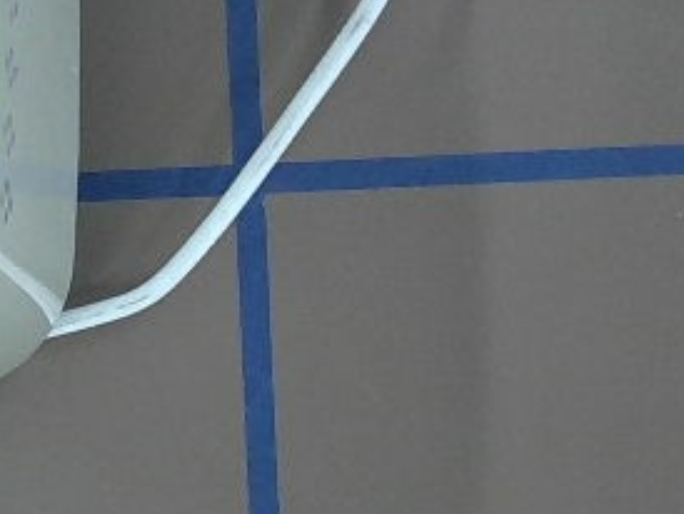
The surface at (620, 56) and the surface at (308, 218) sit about 4.5 inches from each other.
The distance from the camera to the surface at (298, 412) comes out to 14.8 inches.
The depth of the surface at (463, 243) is 15.1 inches.
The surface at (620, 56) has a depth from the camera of 15.5 inches.
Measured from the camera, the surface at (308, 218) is 14.9 inches away.
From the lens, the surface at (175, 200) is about 14.7 inches away.
